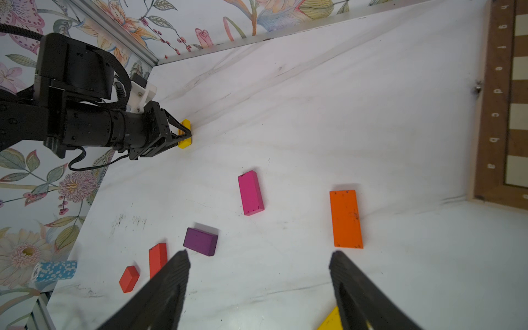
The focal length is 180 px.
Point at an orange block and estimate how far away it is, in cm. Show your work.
Location: (346, 218)
Edge pixels: (332, 221), (359, 218)
Size in pixels = sqrt((359 - 332)^2 + (221 - 218)^2) = 27 px
Physical size ≈ 3.0 cm
Distance = focal length * physical size / size in pixels = 180 * 3.0 / 27 = 20.0 cm
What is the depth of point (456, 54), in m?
0.23
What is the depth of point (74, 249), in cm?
49.9
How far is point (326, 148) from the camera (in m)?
0.27
